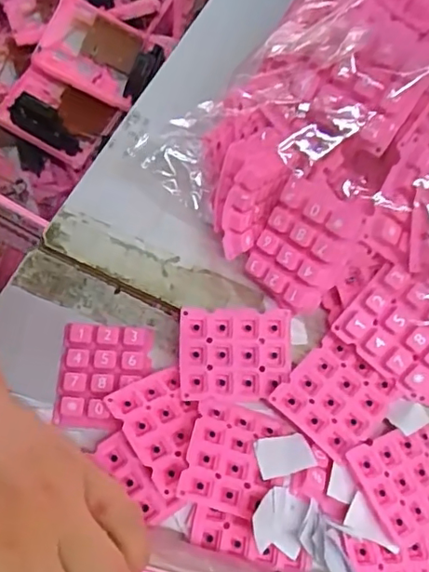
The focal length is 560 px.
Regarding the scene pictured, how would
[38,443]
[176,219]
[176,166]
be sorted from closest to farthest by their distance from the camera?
[38,443]
[176,166]
[176,219]

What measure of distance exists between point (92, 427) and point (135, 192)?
14.9 cm

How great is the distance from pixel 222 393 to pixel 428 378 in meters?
0.107

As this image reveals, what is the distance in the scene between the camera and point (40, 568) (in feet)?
0.596

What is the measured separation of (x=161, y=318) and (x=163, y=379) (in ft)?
0.139

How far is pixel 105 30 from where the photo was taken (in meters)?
0.809

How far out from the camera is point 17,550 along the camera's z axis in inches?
7.05

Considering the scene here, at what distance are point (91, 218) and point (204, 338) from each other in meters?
0.105

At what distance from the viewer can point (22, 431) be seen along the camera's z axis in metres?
0.218

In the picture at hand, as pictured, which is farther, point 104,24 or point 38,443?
point 104,24

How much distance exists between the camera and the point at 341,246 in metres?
0.285

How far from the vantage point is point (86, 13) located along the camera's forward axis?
32.11 inches

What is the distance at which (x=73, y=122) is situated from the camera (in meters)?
0.774

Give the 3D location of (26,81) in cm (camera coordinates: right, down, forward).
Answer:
(-25.4, -27.2, 78.4)

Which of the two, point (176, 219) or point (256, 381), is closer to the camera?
point (256, 381)

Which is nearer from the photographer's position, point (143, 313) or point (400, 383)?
point (400, 383)

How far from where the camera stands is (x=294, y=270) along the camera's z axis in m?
0.295

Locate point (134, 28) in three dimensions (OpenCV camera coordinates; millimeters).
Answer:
(-117, -370, 859)

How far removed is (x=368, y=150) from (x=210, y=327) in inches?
4.74

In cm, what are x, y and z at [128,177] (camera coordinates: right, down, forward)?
(-5.4, -6.7, 35.9)

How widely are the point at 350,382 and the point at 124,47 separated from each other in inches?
26.25

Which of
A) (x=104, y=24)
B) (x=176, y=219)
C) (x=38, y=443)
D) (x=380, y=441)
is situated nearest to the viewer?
(x=38, y=443)

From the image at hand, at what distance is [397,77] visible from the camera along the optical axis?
27.1 cm
